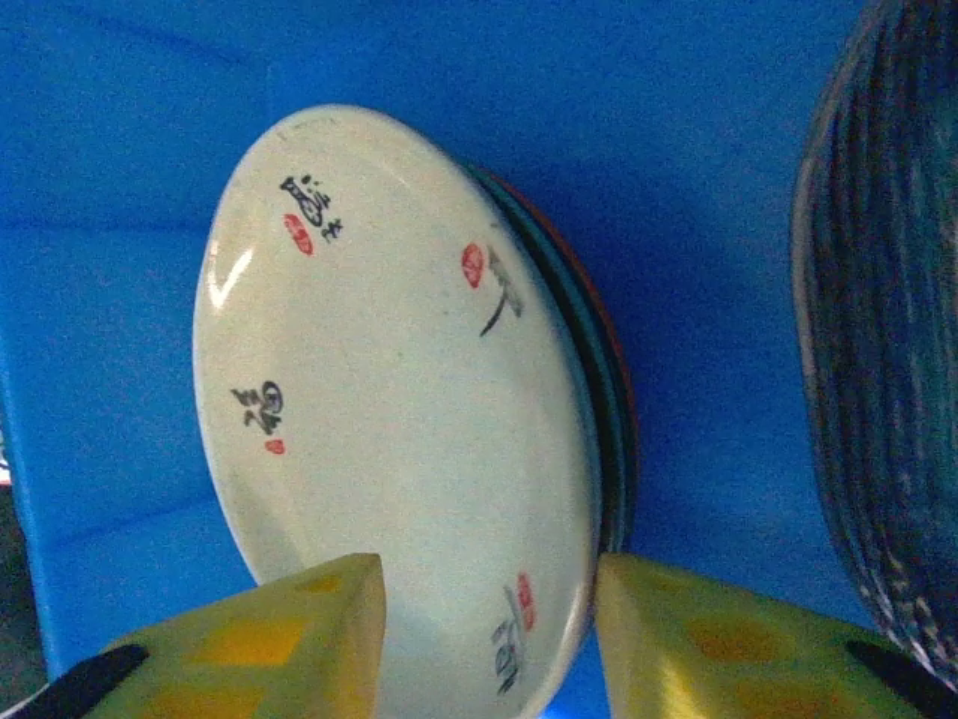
**Question:** Taking the plastic bin at [120, 150] as the fixed target, in which direction, right or left, must the cream plate at [389, 390] travel within the frame?
**Answer:** Left.

**Question:** With the cream plate at [389, 390] as the fixed target, is the plastic bin at [120, 150] moved down or up in the image?
**Answer:** Down.

